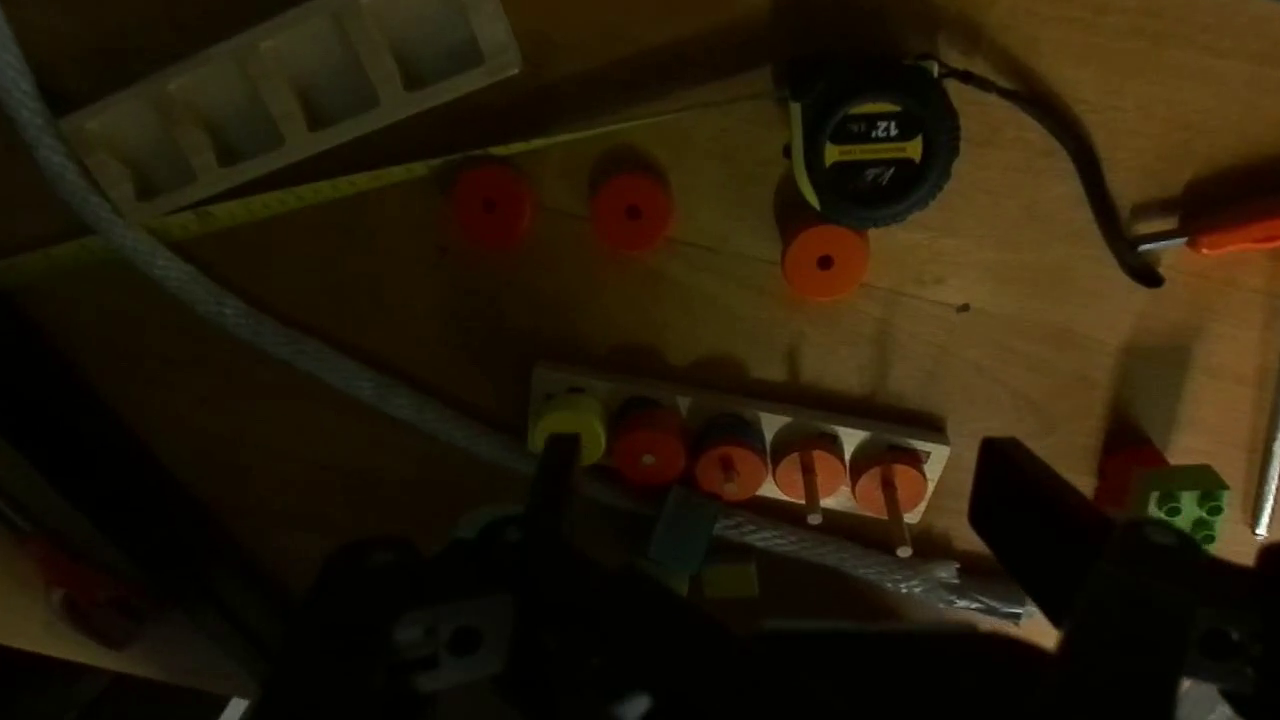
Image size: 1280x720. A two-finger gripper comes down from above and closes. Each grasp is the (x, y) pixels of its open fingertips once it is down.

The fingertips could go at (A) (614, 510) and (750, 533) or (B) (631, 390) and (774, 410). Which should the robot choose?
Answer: A

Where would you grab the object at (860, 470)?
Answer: [[736, 379], [776, 500]]

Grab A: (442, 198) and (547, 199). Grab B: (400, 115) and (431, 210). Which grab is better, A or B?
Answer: A

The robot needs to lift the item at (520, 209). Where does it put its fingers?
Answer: [[420, 201], [568, 187]]

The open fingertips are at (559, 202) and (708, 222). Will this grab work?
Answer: Yes

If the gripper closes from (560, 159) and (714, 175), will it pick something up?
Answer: No

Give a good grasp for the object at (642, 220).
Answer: [[574, 180], [691, 232]]

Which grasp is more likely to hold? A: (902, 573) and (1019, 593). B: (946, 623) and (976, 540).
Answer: B

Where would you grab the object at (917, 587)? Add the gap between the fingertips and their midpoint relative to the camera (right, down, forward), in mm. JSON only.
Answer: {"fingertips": [[923, 617], [962, 543]], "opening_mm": 60, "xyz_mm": [168, 123, 412]}

